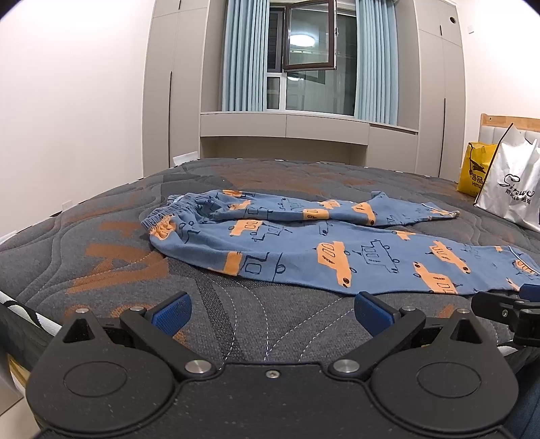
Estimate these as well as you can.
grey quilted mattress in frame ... True
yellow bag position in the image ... x=476, y=168
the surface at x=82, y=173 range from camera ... 124cm
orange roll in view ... False
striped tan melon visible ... False
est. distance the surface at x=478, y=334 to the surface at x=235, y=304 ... 19cm
